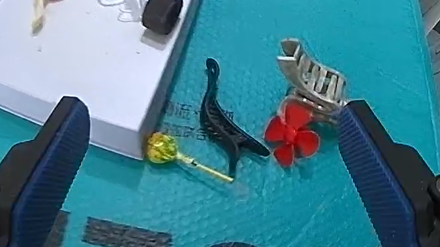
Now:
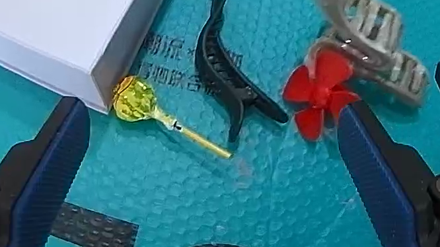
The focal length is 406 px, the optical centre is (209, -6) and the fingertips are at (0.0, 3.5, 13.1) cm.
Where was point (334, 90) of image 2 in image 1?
[299, 130]
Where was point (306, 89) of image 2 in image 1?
[280, 132]
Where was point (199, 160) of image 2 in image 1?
[210, 186]
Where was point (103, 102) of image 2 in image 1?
[140, 151]
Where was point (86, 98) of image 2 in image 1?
[128, 149]
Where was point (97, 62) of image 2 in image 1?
[141, 123]
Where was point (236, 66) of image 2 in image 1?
[229, 119]
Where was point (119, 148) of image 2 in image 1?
[154, 182]
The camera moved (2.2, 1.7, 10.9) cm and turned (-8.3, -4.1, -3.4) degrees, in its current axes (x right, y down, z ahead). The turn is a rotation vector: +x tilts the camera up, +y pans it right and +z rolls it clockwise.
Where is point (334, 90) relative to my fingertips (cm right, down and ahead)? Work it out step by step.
In image 1: (299, 130)
Lens distortion: too large to triangulate
Estimated depth ≈ 23.0 cm
Right of the camera ≈ 7.5 cm
Down from the camera ≈ 5.7 cm
From the fingertips = (right, down, depth) − fingertips = (7.5, 5.7, 23.0) − (0.0, 3.5, 13.1) = (7.5, 2.2, 9.9) cm
Would closing now pinch that exact spot? no
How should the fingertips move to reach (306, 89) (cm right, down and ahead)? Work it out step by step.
In image 1: (280, 132)
Lens distortion: too large to triangulate
Estimated depth ≈ 23.9 cm
Right of the camera ≈ 5.9 cm
Down from the camera ≈ 5.8 cm
From the fingertips = (right, down, depth) − fingertips = (5.9, 5.8, 23.9) − (0.0, 3.5, 13.1) = (5.9, 2.3, 10.8) cm
Would closing now pinch that exact spot? no
